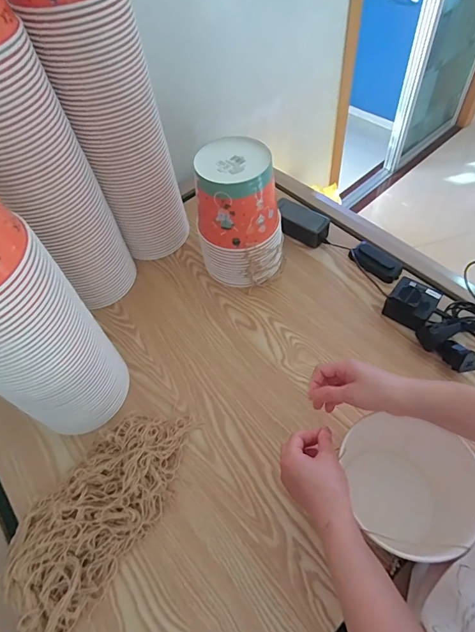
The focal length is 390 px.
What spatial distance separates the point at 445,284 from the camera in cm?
76.2

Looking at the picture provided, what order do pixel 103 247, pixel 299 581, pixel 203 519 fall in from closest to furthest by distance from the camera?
pixel 299 581
pixel 203 519
pixel 103 247

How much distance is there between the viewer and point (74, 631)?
1.613 ft

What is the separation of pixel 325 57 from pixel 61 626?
5.302ft

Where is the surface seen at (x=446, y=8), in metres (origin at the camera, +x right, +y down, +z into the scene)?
(0.844, -1.241, 1.540)

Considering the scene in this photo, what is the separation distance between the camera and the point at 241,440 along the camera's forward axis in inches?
24.38

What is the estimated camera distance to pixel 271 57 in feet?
4.39

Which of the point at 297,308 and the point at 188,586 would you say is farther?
the point at 297,308

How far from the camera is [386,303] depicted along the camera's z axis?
0.70 metres

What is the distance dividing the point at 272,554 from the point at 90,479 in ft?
0.91

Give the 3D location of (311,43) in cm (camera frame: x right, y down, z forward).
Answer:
(25.1, -91.4, 128.8)

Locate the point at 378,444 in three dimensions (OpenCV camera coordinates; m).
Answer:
(0.217, 0.197, 0.593)

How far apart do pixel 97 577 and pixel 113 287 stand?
18.86 inches

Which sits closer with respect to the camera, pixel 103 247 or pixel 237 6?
pixel 103 247

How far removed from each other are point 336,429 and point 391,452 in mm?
86

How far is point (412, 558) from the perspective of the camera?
40.3 centimetres

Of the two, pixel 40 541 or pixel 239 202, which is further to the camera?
pixel 239 202

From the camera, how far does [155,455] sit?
0.58m

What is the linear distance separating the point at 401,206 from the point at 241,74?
105.8 centimetres

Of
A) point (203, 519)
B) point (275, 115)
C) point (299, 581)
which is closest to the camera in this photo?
point (299, 581)

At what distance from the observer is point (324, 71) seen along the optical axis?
136.9 cm

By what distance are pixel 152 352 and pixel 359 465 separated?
0.40m

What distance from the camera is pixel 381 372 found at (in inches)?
17.88
